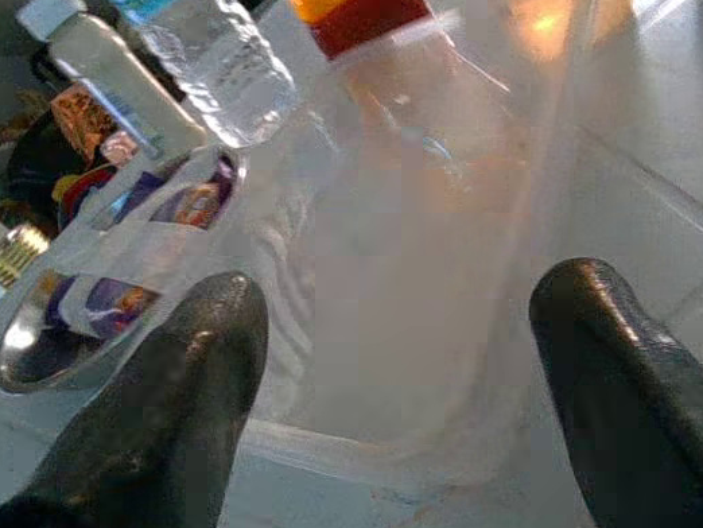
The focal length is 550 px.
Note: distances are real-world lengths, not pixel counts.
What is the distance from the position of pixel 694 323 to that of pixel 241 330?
0.10m

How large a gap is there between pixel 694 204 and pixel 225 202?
172mm

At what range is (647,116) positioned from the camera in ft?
0.55

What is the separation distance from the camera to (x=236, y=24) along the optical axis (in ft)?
1.02

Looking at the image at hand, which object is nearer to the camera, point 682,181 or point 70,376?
point 682,181

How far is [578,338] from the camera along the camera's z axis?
7.9cm

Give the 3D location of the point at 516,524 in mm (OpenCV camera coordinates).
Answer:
(34, 54, 110)

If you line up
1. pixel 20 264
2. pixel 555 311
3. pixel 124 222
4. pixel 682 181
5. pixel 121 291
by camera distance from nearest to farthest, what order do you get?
pixel 555 311 → pixel 682 181 → pixel 121 291 → pixel 124 222 → pixel 20 264

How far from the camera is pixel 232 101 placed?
1.047 feet

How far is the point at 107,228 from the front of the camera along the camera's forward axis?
0.31m

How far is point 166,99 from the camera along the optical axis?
391mm

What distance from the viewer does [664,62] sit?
0.18m

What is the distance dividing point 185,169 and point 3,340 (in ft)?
0.43

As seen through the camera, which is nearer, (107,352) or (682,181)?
(682,181)

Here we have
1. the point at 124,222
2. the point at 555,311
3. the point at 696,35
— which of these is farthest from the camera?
the point at 124,222

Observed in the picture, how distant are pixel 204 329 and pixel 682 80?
0.17 metres

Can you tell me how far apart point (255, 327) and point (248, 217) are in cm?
14.8

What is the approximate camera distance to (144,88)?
0.38m

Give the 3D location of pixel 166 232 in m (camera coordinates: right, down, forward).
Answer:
(-0.083, -0.014, 0.246)

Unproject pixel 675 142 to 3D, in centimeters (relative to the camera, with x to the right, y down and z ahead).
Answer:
(9.4, -3.5, 15.6)

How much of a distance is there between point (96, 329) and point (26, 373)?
2.47 inches

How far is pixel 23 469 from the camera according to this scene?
24.5cm
